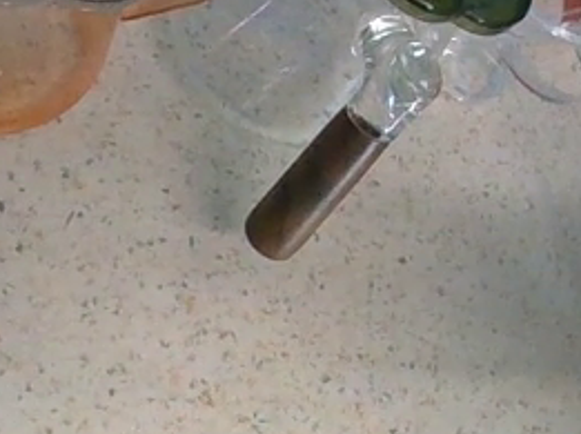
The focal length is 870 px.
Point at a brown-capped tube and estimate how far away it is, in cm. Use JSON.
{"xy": [326, 170], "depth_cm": 29.3}
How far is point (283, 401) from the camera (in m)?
0.332
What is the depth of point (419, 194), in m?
0.410
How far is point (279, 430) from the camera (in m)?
0.326
